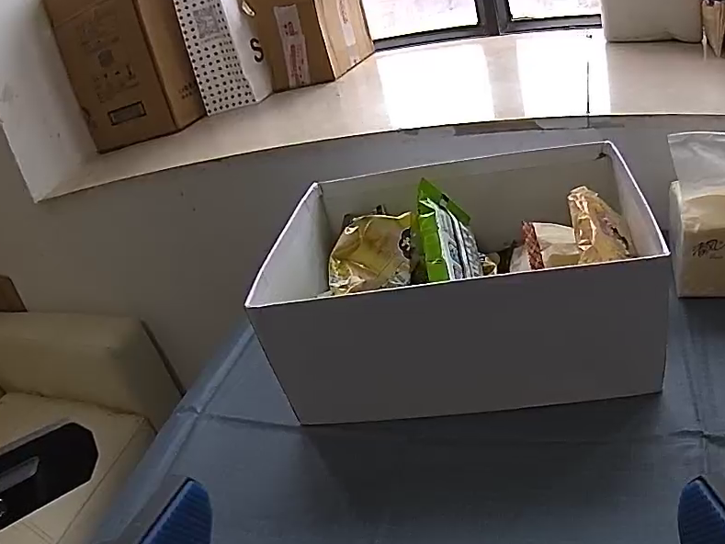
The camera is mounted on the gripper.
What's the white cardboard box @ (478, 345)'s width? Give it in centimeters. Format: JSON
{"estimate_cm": 28.3}
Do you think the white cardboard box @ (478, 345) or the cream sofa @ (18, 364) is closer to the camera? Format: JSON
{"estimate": "white cardboard box"}
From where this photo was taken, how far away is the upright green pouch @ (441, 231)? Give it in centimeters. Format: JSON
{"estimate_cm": 44.1}
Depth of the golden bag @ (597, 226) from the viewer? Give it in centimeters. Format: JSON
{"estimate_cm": 38.5}
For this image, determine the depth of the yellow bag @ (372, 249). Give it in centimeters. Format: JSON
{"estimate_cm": 44.5}
